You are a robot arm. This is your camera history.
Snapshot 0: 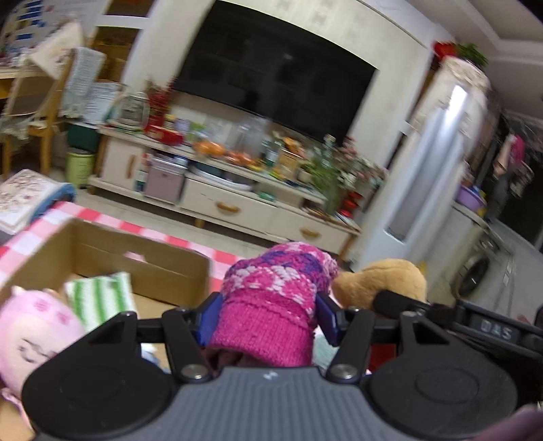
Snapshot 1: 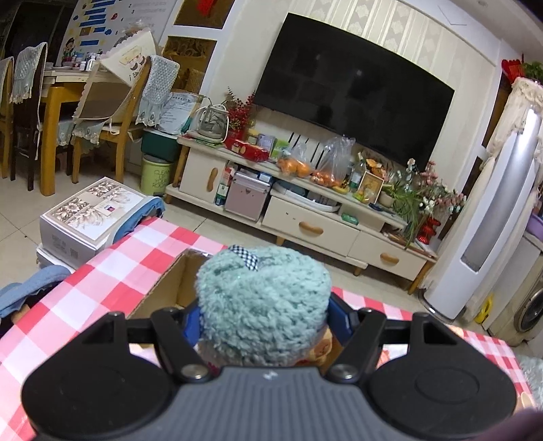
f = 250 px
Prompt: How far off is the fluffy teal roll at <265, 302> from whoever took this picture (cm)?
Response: 10.3

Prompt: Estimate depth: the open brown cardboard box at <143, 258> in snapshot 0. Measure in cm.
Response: 28.8

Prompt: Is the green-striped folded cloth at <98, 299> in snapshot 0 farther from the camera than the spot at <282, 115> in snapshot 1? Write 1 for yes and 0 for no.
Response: 0

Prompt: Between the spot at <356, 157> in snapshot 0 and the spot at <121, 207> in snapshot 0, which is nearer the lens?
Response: spot at <121, 207> in snapshot 0

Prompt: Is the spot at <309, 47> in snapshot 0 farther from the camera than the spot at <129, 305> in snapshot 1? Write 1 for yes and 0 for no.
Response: 1

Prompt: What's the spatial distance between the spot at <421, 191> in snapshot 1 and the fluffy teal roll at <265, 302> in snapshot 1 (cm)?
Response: 153.6

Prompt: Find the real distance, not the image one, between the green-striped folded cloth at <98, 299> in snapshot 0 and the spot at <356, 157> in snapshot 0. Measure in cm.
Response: 160.9

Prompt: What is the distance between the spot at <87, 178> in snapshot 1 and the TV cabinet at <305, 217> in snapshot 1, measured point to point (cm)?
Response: 141.2

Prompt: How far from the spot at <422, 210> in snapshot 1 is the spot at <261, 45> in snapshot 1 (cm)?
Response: 137.3

